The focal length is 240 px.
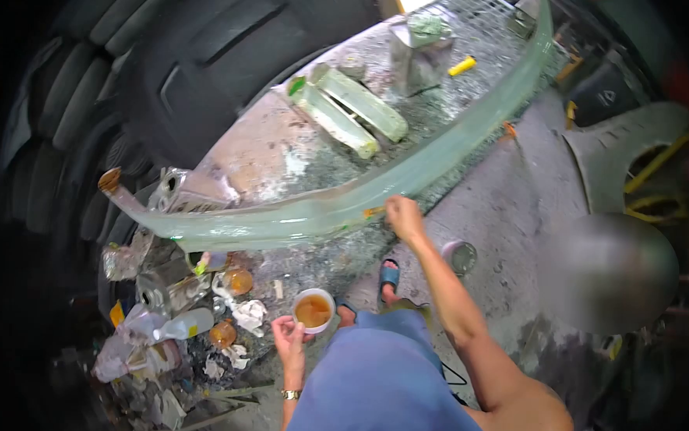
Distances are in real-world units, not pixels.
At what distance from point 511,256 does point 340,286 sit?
4.196ft

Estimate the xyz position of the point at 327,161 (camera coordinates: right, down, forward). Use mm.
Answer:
(-51, -162, 709)

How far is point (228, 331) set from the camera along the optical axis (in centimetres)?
65.3

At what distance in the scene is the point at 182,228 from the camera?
477 mm

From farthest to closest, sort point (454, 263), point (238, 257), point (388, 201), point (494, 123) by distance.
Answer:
point (454, 263) → point (238, 257) → point (494, 123) → point (388, 201)

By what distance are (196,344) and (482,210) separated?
1.684 m

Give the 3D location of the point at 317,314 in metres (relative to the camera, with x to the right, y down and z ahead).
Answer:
(-0.064, 0.231, 0.524)

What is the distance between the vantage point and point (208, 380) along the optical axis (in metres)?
0.633

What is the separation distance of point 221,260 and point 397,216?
20.78 inches

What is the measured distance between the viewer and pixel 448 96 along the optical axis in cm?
65.6

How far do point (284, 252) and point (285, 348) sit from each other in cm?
32.5

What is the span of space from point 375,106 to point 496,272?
131.4 centimetres

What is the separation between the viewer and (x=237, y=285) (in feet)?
2.167

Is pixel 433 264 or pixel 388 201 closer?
pixel 433 264

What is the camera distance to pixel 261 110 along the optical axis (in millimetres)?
757

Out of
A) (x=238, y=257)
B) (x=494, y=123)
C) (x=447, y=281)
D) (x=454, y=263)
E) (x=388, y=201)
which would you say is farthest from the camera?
(x=454, y=263)

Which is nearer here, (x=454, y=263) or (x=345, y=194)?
(x=345, y=194)

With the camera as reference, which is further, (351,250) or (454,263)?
(454,263)

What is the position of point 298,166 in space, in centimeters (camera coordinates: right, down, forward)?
(-14.4, -15.3, 72.2)

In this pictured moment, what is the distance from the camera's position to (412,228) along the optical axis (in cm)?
46.1

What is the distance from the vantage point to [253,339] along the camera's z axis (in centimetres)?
67.5

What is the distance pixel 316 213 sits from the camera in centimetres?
55.4

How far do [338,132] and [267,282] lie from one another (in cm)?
48.2
